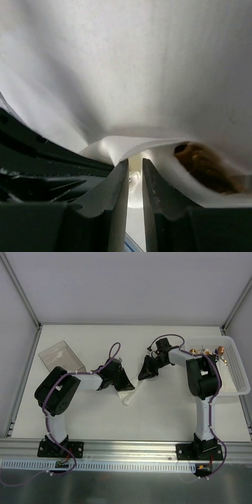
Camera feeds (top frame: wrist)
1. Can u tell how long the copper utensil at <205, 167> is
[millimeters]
34 millimeters
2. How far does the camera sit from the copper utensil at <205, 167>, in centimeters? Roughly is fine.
11 centimeters
